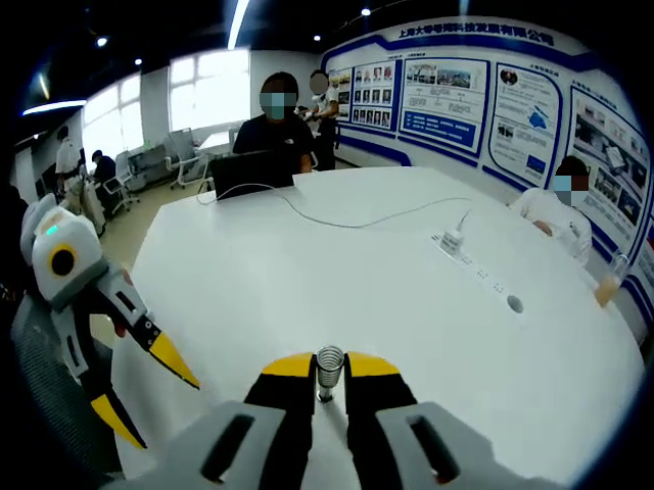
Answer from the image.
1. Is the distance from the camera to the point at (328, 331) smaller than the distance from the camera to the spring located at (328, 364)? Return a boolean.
false
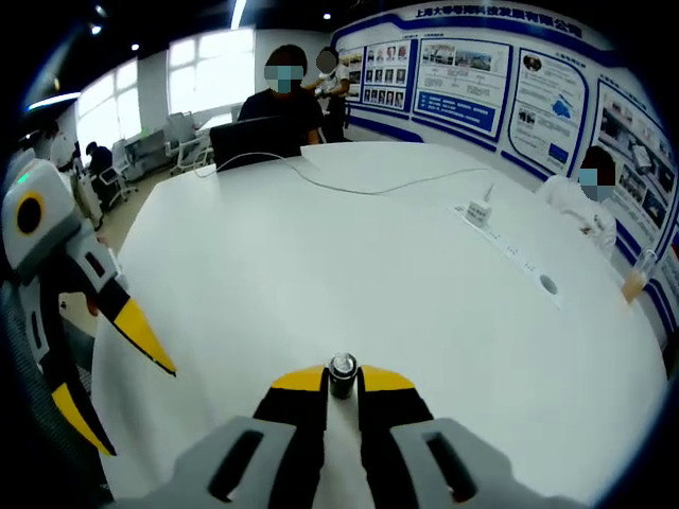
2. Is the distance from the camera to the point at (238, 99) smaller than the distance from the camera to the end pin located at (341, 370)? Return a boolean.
false
